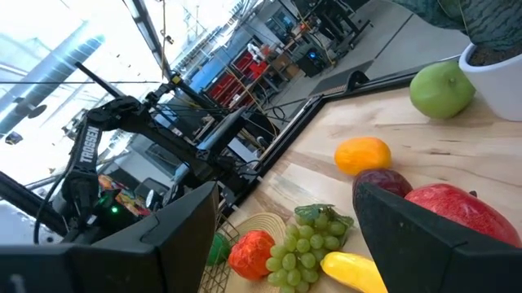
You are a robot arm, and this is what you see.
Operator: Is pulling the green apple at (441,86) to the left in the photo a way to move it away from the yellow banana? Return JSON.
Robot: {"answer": "no"}
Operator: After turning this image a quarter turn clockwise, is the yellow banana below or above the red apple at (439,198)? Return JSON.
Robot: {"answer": "above"}
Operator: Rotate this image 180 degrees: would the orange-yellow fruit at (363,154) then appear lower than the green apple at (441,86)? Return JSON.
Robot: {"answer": "no"}
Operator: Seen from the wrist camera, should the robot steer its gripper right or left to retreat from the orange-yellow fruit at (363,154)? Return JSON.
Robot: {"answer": "left"}
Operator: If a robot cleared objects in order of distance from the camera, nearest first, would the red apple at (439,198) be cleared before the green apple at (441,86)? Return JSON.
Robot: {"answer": "yes"}
